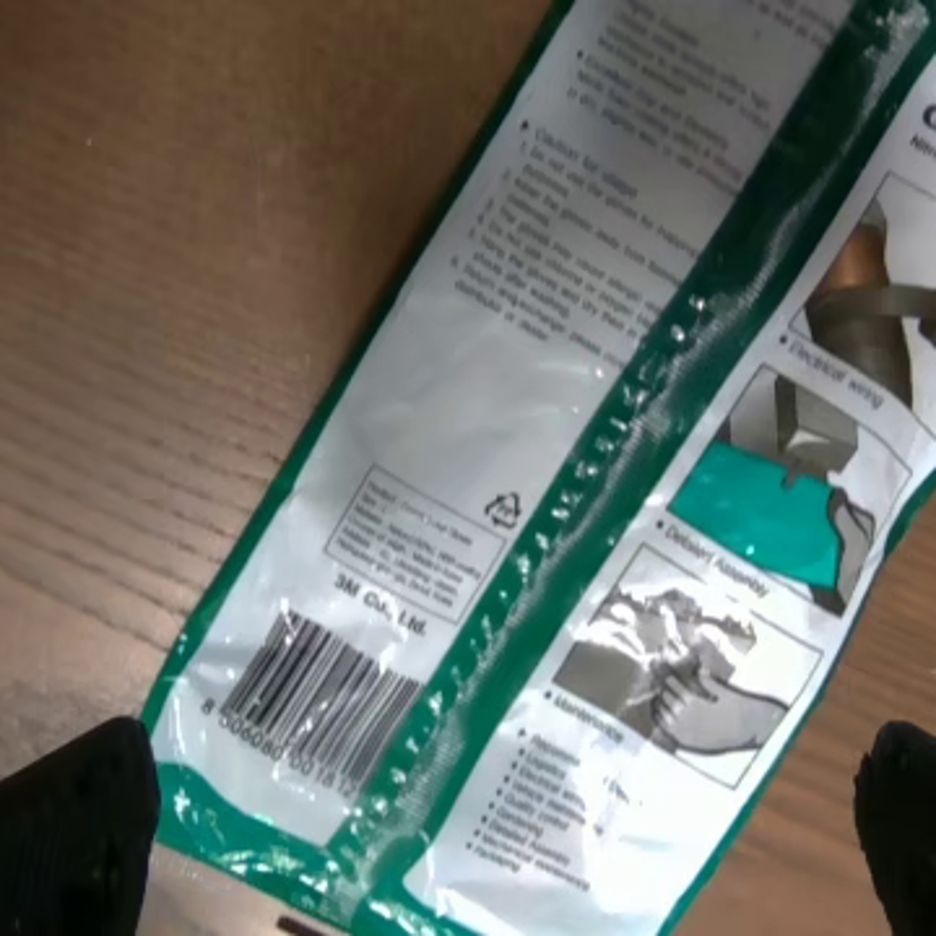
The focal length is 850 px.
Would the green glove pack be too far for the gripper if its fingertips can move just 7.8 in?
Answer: nope
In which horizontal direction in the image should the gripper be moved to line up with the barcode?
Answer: left
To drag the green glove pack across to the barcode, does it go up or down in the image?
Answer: down
